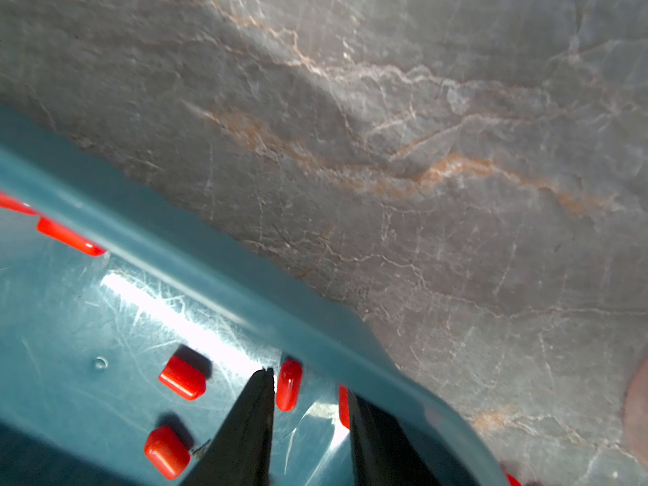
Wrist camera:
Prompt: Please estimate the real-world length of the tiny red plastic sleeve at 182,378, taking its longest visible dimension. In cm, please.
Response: 1.8 centimetres end to end.

